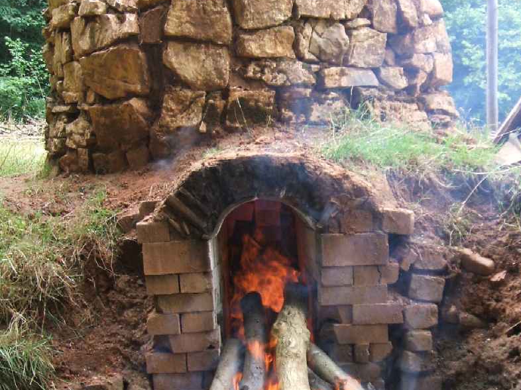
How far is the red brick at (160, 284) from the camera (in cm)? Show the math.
Edge pixels: (145, 285), (179, 284)
Actual size ≈ 22.0 cm
Size in the image = sqrt((179 - 145)^2 + (285 - 284)^2) = 34 px
Focal length ≈ 640 px
Distance from the camera = focal length * actual size / size in the image = 640 * 22.0 / 34 = 414.1 cm
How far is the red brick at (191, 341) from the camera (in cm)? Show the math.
Edge pixels: (169, 346), (220, 339)
Actual size ≈ 34.6 cm
Size in the image = sqrt((220 - 169)^2 + (346 - 339)^2) = 51 px
Distance from the camera = focal length * actual size / size in the image = 640 * 34.6 / 51 = 434.2 cm
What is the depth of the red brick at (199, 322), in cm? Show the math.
Edge pixels: (180, 324), (215, 321)
Actual size ≈ 23.0 cm
Size in the image = sqrt((215 - 180)^2 + (324 - 321)^2) = 35 px
Distance from the camera = focal length * actual size / size in the image = 640 * 23.0 / 35 = 420.6 cm
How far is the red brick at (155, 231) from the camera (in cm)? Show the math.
Edge pixels: (136, 231), (170, 231)
Actual size ≈ 21.9 cm
Size in the image = 170 - 136 = 34 px
Distance from the camera = focal length * actual size / size in the image = 640 * 21.9 / 34 = 412.2 cm
